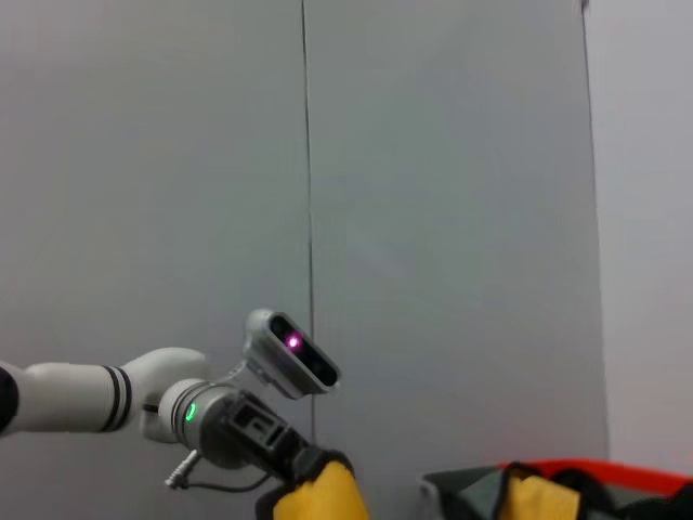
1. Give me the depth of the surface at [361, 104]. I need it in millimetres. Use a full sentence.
Relative to the camera, the surface at [361, 104] sits at a depth of 797 millimetres.
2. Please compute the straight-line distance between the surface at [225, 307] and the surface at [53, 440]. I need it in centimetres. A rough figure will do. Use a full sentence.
The actual distance between the surface at [225, 307] and the surface at [53, 440] is close to 21 centimetres.
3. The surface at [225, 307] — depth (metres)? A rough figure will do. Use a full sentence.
The surface at [225, 307] lies at roughly 0.72 metres from the camera.
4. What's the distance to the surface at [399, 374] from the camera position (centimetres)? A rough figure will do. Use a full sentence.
The estimated depth of the surface at [399, 374] from the camera is 77 centimetres.
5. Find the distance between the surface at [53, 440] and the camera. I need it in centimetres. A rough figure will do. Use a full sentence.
In this image, the depth of the surface at [53, 440] is roughly 66 centimetres.
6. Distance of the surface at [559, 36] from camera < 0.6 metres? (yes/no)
No.
